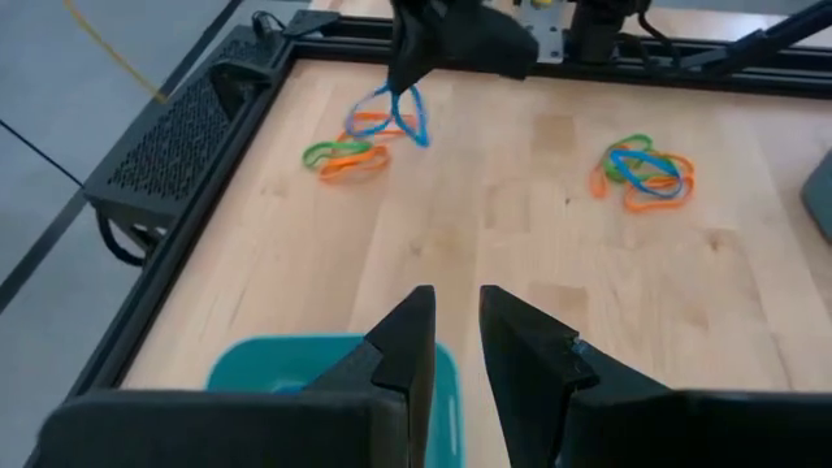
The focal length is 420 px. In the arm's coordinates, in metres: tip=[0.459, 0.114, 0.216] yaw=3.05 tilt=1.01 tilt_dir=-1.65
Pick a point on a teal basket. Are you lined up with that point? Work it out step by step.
Teal basket: at (269, 364)
Going straight down, the gripper lands at: (446, 452)
Offset right in the picture ≈ -0.119 m
Offset up in the picture ≈ 0.056 m
Picture right, in the arm's axes = (cos(yaw), sin(yaw)) = (cos(3.05), sin(3.05)) = (-0.996, 0.091)
Picture up, in the arm's axes = (-sin(yaw), cos(yaw)) = (-0.091, -0.996)
Move = offset right × picture right + offset up × picture up = -0.119 × (-0.996, 0.091) + 0.056 × (-0.091, -0.996) = (0.113, -0.067) m
New position = tip + move = (0.459, 0.114) + (0.113, -0.067) = (0.572, 0.047) m
Length of the move = √(0.113² + (-0.067)²) = 0.131 m
Lined up (within 0.02 m)? 0.131 ≥ 0.02, so no
